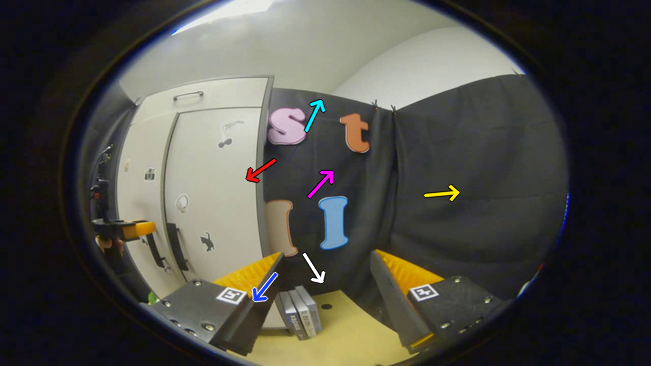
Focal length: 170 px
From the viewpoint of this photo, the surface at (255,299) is 6.8 centimeters away.
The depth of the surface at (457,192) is 59.0 centimeters.
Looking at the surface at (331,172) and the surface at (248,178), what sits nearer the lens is the surface at (248,178).
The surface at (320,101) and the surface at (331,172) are 49.0 centimeters apart.
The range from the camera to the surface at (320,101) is 84.4 centimeters.
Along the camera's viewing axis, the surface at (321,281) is 77.1 centimeters out.
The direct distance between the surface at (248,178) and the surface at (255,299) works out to 33.0 centimeters.
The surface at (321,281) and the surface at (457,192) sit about 88.1 centimeters from each other.
